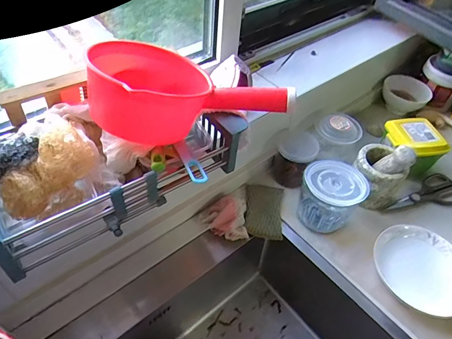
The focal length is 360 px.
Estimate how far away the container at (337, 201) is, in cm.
71.7
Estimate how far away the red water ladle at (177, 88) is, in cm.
51.3
